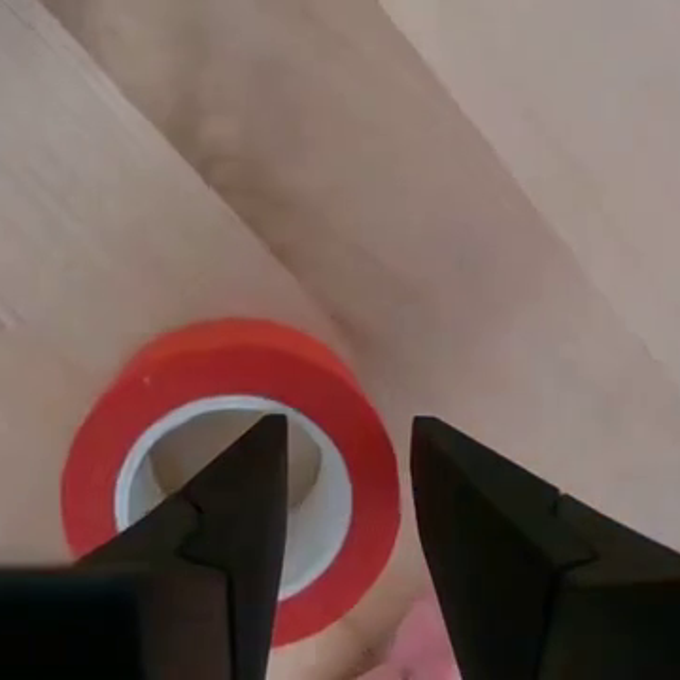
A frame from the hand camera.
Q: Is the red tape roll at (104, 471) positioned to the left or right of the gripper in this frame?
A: left
